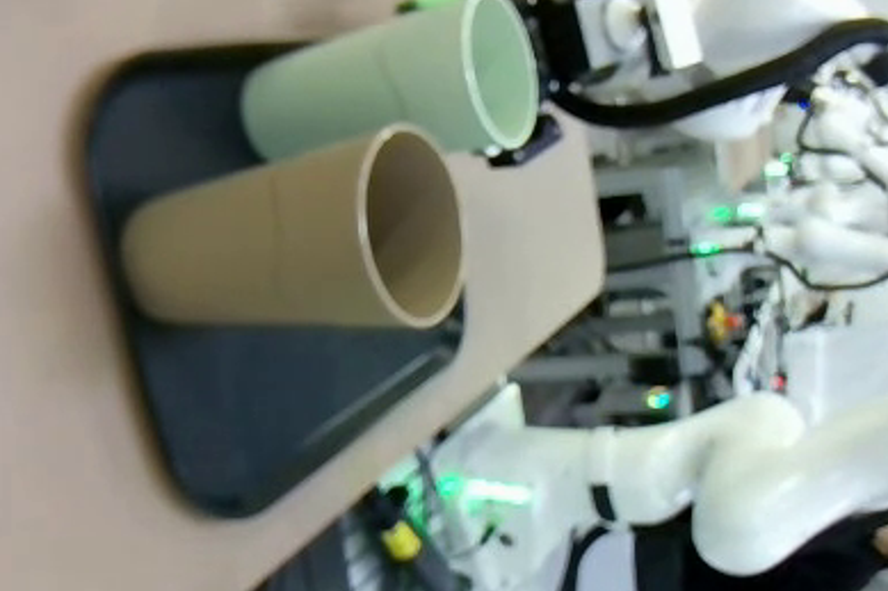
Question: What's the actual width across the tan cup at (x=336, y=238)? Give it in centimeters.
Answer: 7.1 cm

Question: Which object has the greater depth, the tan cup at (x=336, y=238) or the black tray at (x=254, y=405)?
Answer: The black tray

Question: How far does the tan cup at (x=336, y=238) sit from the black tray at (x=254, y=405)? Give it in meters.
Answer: 0.197 m

